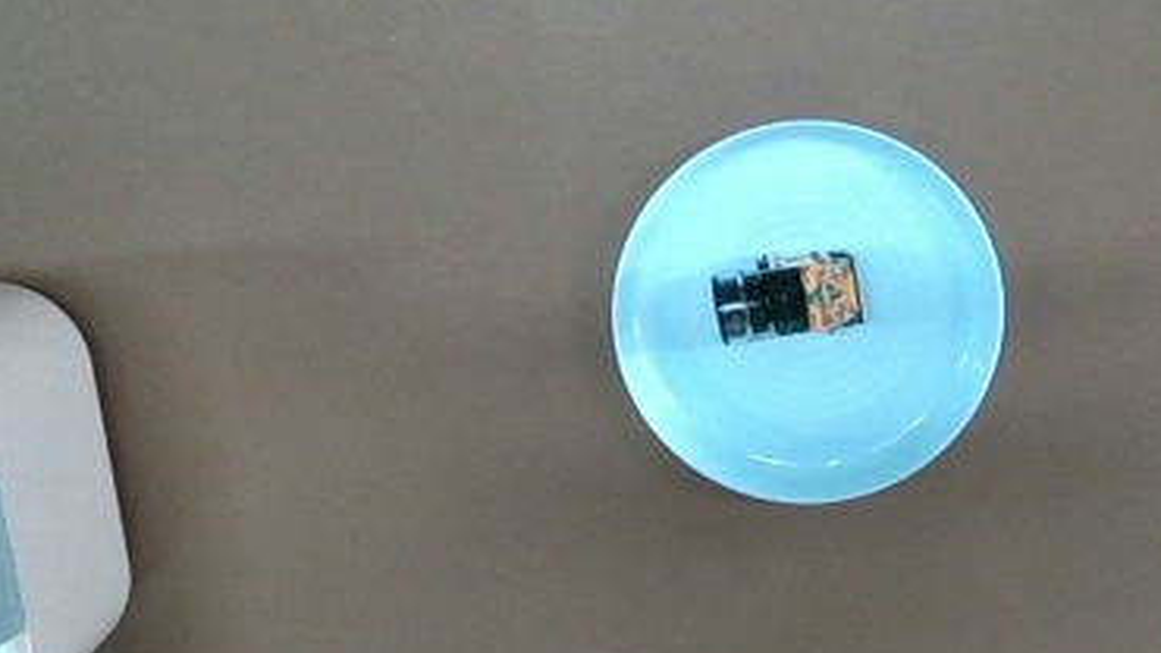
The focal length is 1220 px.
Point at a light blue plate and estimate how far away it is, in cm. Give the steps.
Location: (804, 419)
Edge pixels: (613, 313), (1002, 313)
Span in pixels = 1002 − 613 = 389 px
True span ≈ 18.5 cm
Depth = focal length × true span ÷ span in pixels = 1220 × 18.5 ÷ 389 = 58.0 cm
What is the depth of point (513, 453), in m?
0.61
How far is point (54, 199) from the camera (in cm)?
60.2
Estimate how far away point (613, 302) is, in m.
0.58
